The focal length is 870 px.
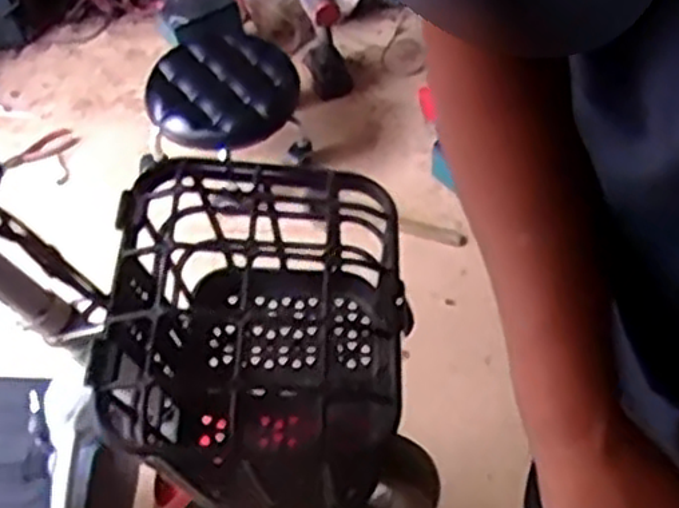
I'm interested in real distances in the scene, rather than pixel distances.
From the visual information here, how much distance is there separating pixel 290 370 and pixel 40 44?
4.999 ft

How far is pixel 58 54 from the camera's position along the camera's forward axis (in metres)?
2.21

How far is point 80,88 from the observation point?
6.918 ft

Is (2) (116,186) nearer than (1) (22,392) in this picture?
No

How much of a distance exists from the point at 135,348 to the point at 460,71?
457 millimetres

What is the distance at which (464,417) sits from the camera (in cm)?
148.1

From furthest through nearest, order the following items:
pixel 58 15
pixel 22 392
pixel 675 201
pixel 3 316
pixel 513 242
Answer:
pixel 58 15, pixel 3 316, pixel 22 392, pixel 513 242, pixel 675 201

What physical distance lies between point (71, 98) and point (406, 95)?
0.78 m

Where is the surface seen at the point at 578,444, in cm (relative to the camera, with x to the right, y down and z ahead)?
(10.9, 8.7, 39.1)

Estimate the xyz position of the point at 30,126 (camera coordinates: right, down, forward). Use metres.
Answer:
(-0.692, -0.286, 1.999)

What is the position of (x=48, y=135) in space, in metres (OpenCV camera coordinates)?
(-0.653, -0.266, 2.006)

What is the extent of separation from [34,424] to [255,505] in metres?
0.47

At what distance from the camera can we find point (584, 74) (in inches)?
13.27

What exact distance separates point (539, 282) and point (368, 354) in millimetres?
618

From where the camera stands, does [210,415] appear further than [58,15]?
No

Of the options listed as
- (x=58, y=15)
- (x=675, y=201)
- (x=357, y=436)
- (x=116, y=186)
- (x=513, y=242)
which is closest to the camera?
(x=675, y=201)

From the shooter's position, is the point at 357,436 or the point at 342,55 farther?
the point at 342,55

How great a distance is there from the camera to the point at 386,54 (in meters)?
2.06

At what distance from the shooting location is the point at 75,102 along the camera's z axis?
2.07 m

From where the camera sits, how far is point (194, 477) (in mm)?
813

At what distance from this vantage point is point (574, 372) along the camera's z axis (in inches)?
15.79

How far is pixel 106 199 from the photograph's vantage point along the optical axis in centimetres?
198.2

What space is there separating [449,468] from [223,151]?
71.6cm
